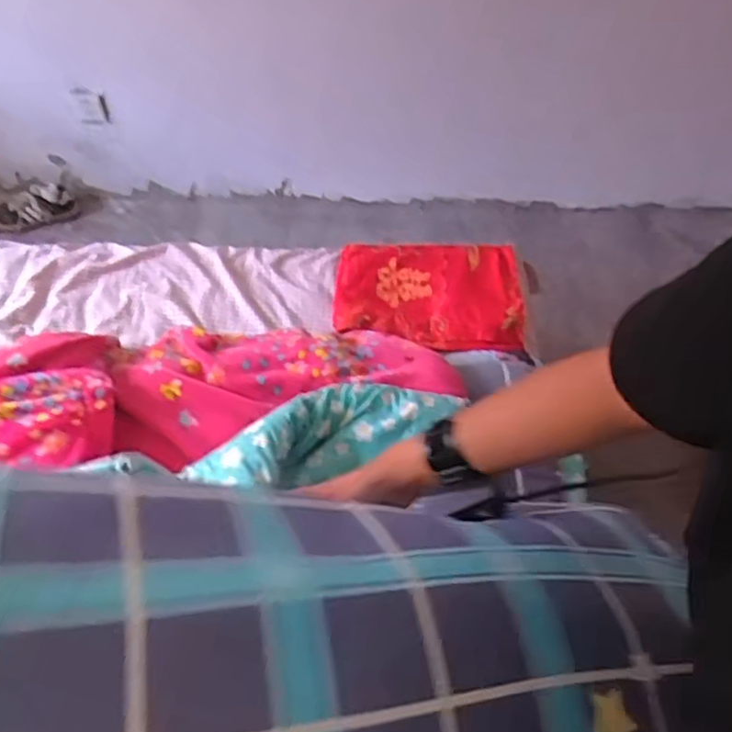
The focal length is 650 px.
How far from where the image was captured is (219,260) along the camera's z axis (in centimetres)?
129.2

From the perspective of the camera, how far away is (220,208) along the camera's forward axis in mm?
2123

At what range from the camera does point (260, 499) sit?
446mm

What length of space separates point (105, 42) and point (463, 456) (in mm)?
1569

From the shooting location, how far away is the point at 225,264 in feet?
4.211

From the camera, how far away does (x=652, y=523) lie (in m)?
0.589

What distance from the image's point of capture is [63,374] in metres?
0.904

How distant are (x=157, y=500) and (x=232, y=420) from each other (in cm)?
50.0

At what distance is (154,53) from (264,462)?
127.4 centimetres

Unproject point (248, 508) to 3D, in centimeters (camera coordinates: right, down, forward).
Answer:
(-7.7, 9.4, 43.2)

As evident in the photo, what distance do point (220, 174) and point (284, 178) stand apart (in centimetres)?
19.5

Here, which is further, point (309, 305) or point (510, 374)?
point (309, 305)

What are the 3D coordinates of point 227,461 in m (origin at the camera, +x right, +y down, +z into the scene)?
(-0.173, 0.119, 0.823)

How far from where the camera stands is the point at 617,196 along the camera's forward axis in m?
1.972

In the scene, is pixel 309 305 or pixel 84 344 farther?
pixel 309 305

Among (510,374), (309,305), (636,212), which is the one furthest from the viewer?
(636,212)

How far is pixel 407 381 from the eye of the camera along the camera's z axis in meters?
0.968

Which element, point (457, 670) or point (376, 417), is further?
point (376, 417)

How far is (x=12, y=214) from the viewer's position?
199.5cm

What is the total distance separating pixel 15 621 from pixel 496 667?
272 millimetres

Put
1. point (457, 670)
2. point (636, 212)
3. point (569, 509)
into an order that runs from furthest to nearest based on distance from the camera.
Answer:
point (636, 212), point (569, 509), point (457, 670)

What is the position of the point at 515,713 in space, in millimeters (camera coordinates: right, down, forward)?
(91, 211, 393)

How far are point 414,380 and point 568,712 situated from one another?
616 mm
